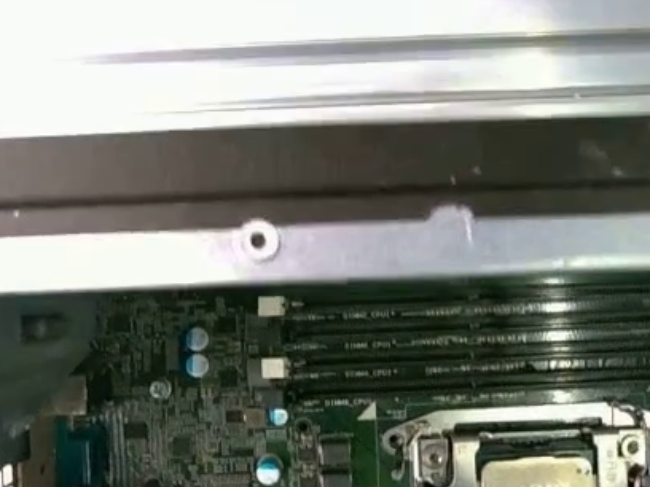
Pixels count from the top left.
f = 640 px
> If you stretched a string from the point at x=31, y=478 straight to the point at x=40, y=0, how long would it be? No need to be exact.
About 18cm.
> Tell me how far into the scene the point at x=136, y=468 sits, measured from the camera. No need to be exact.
About 22cm.
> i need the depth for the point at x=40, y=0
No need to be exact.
About 25cm.
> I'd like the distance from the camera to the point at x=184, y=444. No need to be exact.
About 22cm.
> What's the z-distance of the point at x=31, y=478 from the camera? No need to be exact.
About 19cm.
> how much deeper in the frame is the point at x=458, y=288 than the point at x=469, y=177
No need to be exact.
About 15cm.
